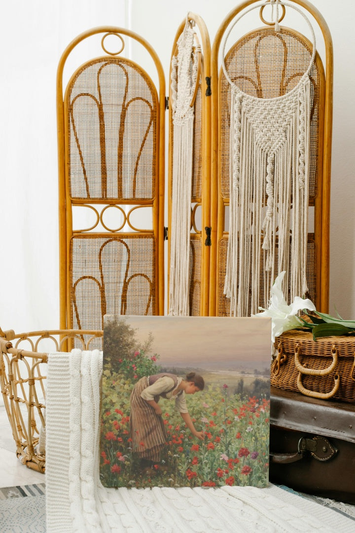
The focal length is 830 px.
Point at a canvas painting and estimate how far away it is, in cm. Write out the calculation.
Position in the image: (185, 401)
Endpoints: (143, 486), (226, 318)
Span in the image = sqrt((226 - 143)^2 + (486 - 318)^2) = 187 px
Physical span ≈ 53.2 cm
Depth = focal length * physical span / span in the image = 830 * 53.2 / 187 = 236.1 cm
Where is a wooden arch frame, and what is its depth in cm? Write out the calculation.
Position in the image: (65, 186)
Endpoints: (67, 326), (114, 26)
Span in the image = sqrt((114 - 67)^2 + (326 - 26)^2) = 304 px
Physical span ≈ 121.5 cm
Depth = focal length * physical span / span in the image = 830 * 121.5 / 304 = 331.7 cm
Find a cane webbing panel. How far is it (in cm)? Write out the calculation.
Position in the image: (268, 80)
Endpoints: (227, 197), (273, 29)
Span in the image = sqrt((273 - 227)^2 + (197 - 29)^2) = 174 px
Physical span ≈ 61.7 cm
Depth = focal length * physical span / span in the image = 830 * 61.7 / 174 = 294.3 cm
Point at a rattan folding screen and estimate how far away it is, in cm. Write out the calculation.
Position in the image: (110, 184)
Endpoints: (101, 327), (112, 26)
Span in the image = sqrt((112 - 101)^2 + (327 - 26)^2) = 301 px
Physical span ≈ 120.8 cm
Depth = focal length * physical span / span in the image = 830 * 120.8 / 301 = 333.1 cm
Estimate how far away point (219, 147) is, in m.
2.979
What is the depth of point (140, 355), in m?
2.351
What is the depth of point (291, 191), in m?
2.932
